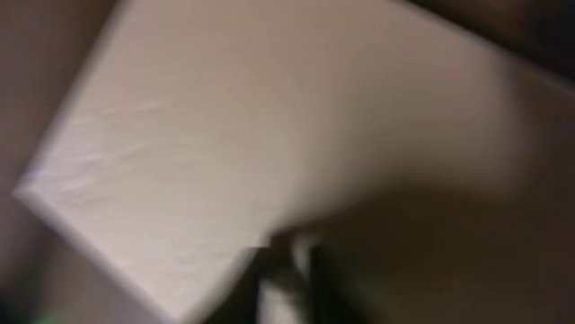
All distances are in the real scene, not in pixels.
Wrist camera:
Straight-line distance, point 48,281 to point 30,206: 0.073 meters.
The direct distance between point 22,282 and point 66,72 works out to 0.207 meters.
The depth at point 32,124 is 0.275 meters.
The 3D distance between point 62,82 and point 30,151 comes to 0.076 meters.
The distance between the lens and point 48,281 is 0.272 meters.
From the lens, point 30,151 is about 0.276 meters away.
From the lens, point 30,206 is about 0.278 meters away.
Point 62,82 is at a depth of 0.263 meters.
